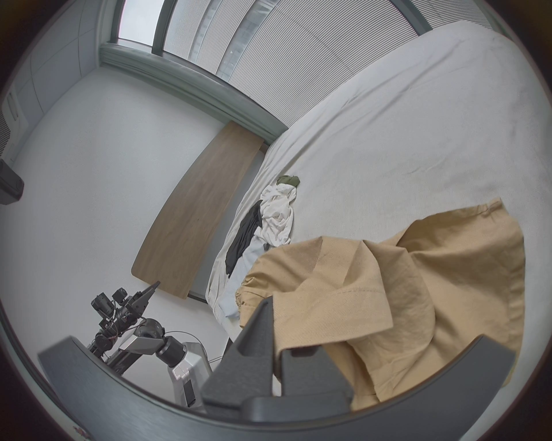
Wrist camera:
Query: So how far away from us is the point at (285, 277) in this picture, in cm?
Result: 27.3
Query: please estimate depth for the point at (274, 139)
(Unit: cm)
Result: 134.2
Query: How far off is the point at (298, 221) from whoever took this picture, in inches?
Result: 16.8
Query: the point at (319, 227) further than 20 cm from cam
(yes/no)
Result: Yes.
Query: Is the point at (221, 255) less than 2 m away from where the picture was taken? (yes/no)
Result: Yes.
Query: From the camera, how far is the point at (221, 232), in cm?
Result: 103.1
